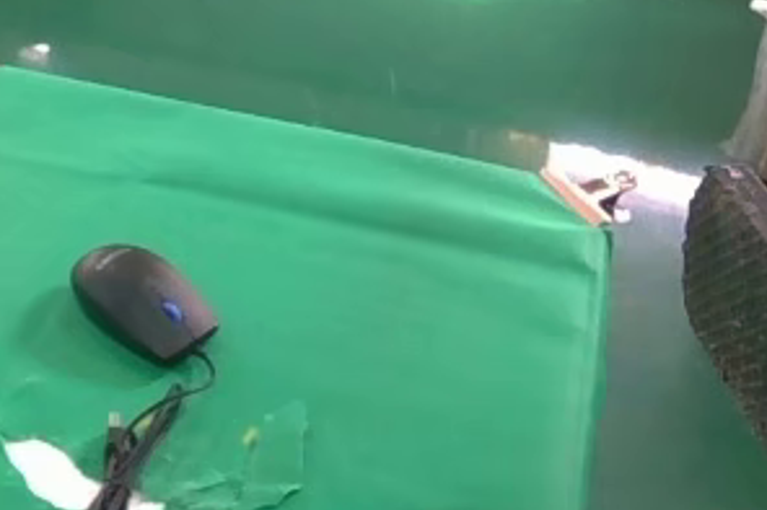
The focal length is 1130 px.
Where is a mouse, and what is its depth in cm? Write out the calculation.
Position in the image: (146, 299)
Edge pixels: (111, 333), (177, 267)
Apparent span = √((177 - 111)² + (333 - 267)²) = 93 px
Real span ≈ 6.4 cm
Distance from the camera = focal length × real span / apparent span = 1130 × 6.4 / 93 = 77.8 cm
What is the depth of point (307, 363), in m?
0.72
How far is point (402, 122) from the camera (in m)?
2.37
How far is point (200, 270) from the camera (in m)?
0.80
